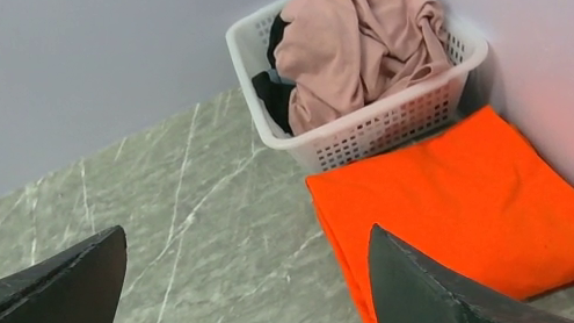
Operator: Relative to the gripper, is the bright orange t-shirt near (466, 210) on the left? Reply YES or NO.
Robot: NO
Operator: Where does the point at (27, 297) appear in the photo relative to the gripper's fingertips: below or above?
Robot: In the photo, the point at (27, 297) is below the gripper's fingertips.
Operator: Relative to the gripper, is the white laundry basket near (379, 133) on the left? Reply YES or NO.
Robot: NO
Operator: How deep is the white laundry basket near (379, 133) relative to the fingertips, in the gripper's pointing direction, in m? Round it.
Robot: The white laundry basket near (379, 133): 0.30 m.
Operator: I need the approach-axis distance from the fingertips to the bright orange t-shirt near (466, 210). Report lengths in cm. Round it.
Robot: That'd be 17 cm.
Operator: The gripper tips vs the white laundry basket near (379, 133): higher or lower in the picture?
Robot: In the picture, the gripper tips appear lower than the white laundry basket near (379, 133).
